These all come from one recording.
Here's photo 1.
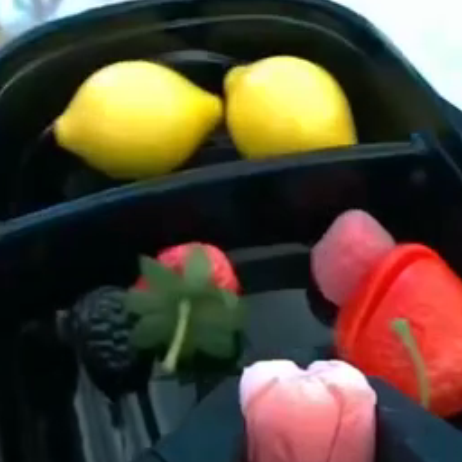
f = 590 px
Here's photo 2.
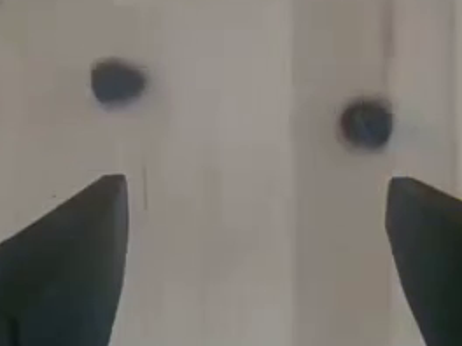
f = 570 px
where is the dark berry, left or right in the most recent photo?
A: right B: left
A
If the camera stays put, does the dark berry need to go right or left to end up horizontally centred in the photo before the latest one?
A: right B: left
A
